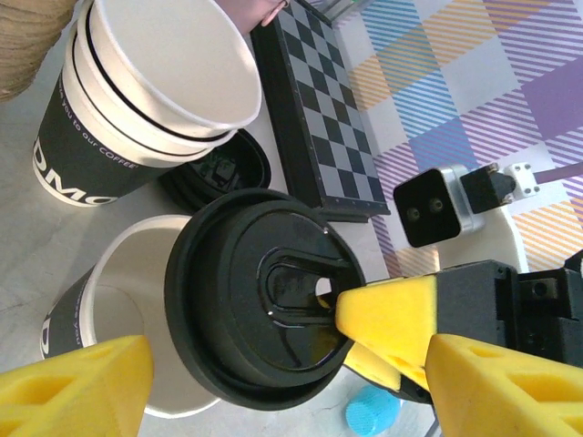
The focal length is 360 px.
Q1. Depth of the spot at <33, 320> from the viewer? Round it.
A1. 8 inches

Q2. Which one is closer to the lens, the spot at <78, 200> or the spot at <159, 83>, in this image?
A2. the spot at <159, 83>

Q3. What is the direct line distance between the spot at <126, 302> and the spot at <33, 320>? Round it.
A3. 2 inches

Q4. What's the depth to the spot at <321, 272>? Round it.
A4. 6 inches

